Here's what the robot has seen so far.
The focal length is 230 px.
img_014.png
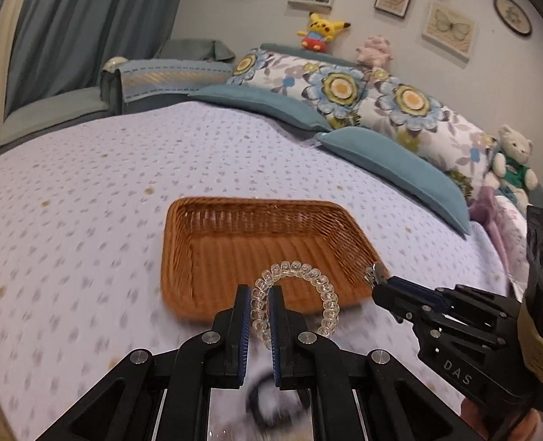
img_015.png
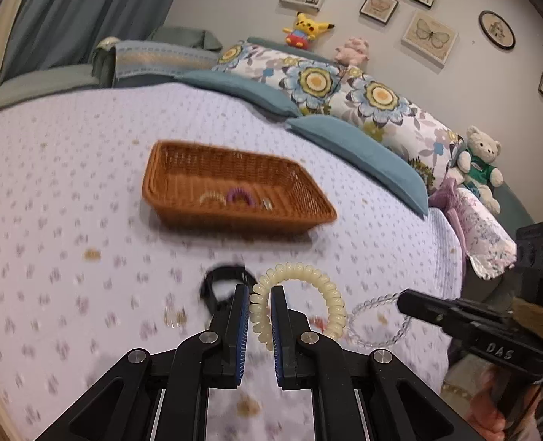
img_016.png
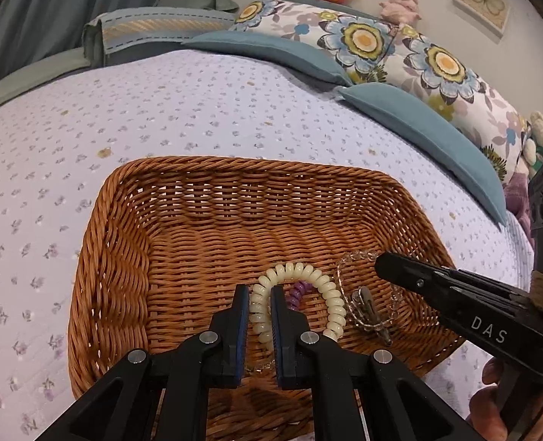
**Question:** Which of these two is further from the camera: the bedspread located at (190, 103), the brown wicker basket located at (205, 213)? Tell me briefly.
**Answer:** The more distant is the bedspread.

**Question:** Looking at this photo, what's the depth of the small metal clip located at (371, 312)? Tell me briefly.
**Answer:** Close to 170mm.

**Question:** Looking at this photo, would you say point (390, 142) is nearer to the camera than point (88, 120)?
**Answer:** No.

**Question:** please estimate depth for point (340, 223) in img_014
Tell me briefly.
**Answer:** I'd say 395mm.

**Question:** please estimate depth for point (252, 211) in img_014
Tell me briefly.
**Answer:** Its depth is about 362mm.

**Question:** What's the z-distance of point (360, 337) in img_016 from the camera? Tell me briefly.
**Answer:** Somewhere near 162mm.

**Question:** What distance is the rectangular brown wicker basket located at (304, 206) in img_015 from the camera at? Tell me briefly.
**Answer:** Roughly 427mm.

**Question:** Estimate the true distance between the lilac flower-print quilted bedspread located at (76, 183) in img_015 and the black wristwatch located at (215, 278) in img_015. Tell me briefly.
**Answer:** About 277mm apart.

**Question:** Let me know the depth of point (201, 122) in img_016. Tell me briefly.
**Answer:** 337mm or so.

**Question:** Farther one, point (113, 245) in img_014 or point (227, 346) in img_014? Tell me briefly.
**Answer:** My answer is point (113, 245) in img_014.

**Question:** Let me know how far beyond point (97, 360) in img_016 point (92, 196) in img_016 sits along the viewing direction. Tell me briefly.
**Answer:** Approximately 120mm.

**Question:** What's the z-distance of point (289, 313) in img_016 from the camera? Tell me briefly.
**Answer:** 95mm or so.

